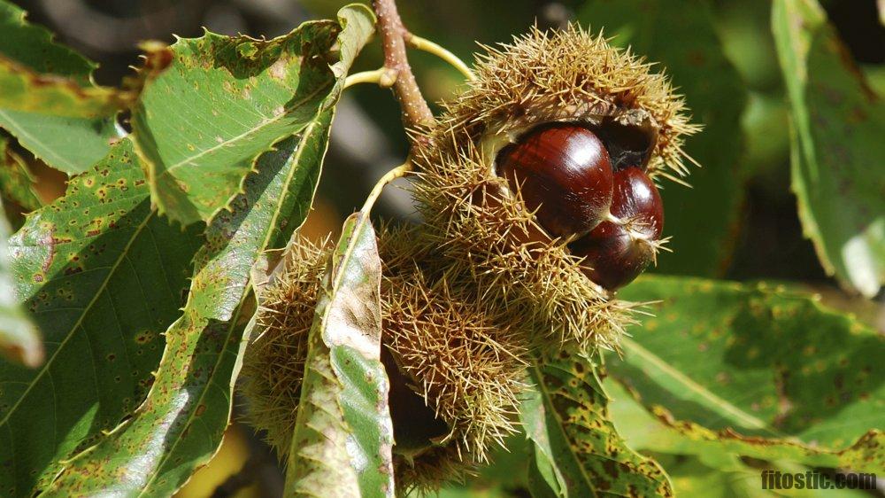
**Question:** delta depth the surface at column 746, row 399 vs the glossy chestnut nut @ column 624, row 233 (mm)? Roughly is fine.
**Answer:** About 85 mm

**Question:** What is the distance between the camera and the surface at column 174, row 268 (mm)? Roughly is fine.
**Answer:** About 258 mm

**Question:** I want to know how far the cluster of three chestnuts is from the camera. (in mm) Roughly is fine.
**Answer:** About 259 mm

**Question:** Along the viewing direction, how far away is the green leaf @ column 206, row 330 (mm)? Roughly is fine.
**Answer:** About 249 mm

